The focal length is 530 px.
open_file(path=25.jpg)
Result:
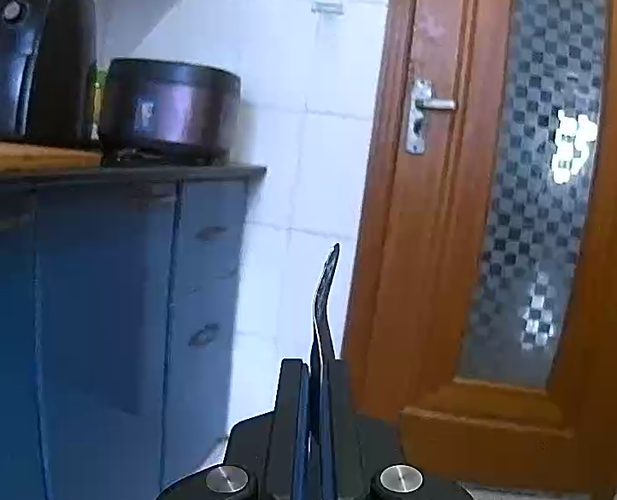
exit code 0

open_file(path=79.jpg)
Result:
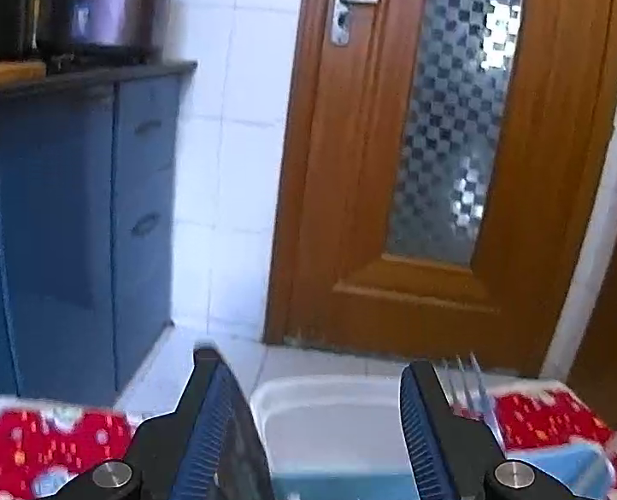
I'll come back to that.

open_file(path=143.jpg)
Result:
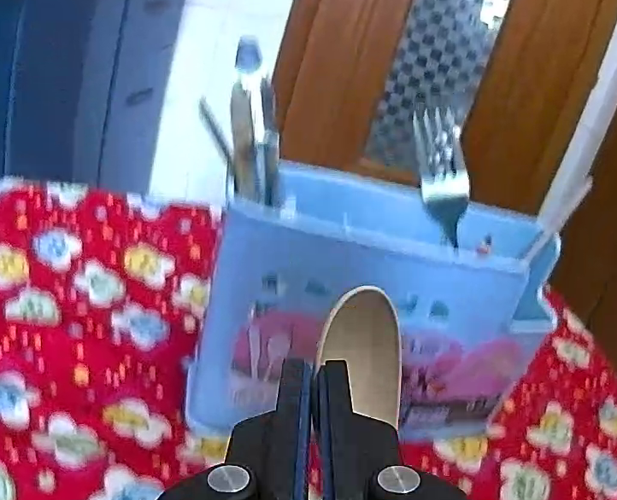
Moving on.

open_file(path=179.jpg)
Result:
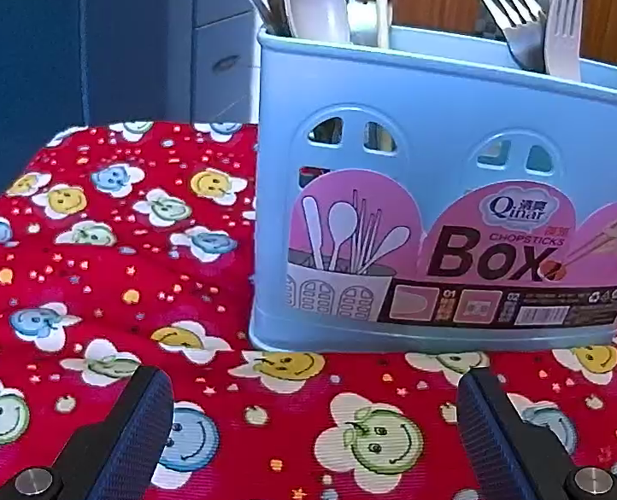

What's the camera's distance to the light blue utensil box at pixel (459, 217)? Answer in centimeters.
19
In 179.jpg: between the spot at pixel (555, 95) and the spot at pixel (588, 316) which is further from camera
spot at pixel (588, 316)
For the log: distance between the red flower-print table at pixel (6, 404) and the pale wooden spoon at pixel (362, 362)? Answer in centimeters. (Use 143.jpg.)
22
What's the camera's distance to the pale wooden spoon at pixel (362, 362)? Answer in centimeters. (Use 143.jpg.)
13
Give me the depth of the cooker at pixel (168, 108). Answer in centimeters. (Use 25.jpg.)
103
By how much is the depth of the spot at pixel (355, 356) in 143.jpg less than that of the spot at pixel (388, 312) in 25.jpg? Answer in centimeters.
118
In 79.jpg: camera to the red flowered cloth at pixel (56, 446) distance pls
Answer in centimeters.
36
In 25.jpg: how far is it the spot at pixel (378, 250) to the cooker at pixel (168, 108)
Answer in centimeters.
60
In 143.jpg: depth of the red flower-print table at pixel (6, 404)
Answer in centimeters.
24
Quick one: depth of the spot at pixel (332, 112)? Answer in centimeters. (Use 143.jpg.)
144
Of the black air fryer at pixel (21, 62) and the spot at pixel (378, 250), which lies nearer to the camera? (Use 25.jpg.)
black air fryer at pixel (21, 62)
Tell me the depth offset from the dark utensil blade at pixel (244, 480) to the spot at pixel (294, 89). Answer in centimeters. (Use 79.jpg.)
111
